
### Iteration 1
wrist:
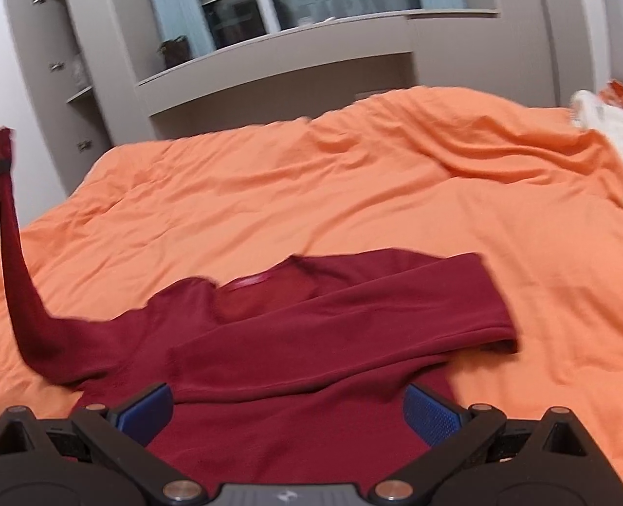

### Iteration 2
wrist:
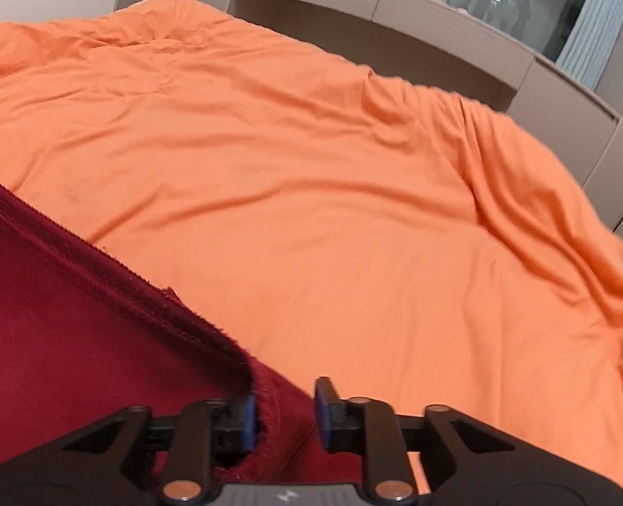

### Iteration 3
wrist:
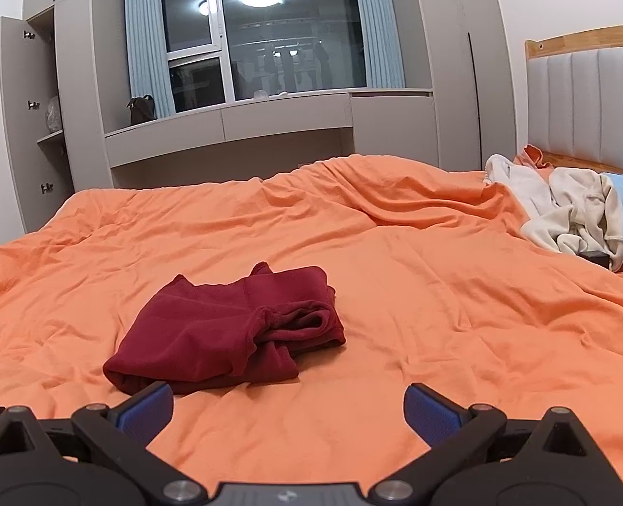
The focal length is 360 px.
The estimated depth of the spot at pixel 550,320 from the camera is 421 millimeters.
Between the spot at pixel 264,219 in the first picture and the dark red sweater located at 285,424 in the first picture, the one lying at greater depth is the spot at pixel 264,219 in the first picture.
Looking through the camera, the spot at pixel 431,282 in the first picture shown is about 370 millimeters away.
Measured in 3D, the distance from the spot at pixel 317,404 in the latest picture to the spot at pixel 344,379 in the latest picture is 55 millimeters.
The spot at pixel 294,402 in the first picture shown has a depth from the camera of 286 millimeters.
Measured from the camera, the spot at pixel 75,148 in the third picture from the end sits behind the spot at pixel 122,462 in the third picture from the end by 1754 millimeters.
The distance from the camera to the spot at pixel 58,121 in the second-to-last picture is 411 millimeters.
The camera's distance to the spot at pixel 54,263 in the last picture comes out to 888 millimeters.
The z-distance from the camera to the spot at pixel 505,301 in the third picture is 472 millimeters.
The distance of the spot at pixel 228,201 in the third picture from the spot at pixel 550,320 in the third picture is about 908 millimeters.
